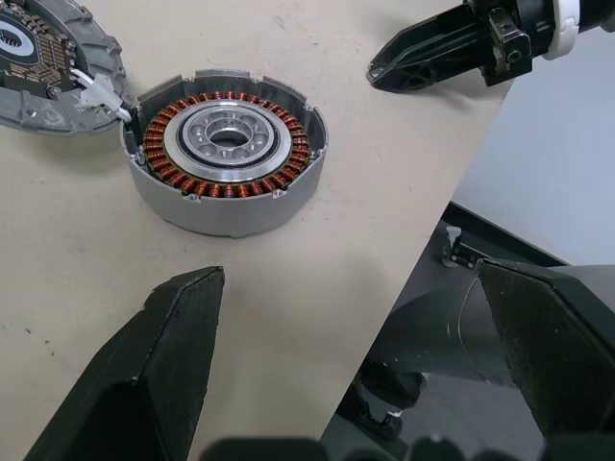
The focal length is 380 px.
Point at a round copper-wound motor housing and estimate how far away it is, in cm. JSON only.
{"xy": [225, 146], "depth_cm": 17.6}
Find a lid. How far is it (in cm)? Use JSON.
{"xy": [62, 72], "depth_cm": 15.5}
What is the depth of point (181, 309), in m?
0.07
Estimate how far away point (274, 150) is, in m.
0.17
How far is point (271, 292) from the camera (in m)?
0.15
